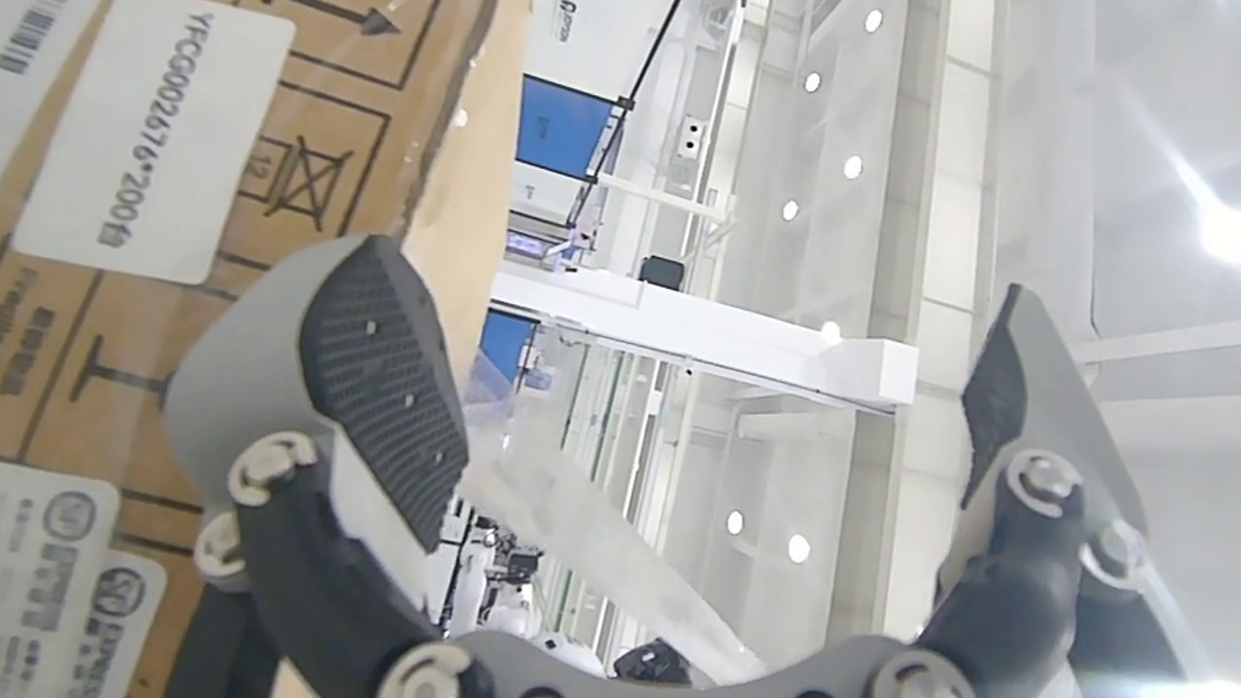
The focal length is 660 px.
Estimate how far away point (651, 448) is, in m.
7.02
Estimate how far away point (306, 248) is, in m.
0.10
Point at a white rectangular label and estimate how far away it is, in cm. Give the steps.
Position in the image: (151, 148)
Opposite edges: (69, 105), (243, 168)
Size in the image = √((243 − 69)² + (168 − 105)²) = 185 px
Actual size ≈ 2.8 cm
Depth = focal length × actual size / size in the image = 660 × 2.8 / 185 = 10.0 cm
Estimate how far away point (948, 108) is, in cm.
552.6
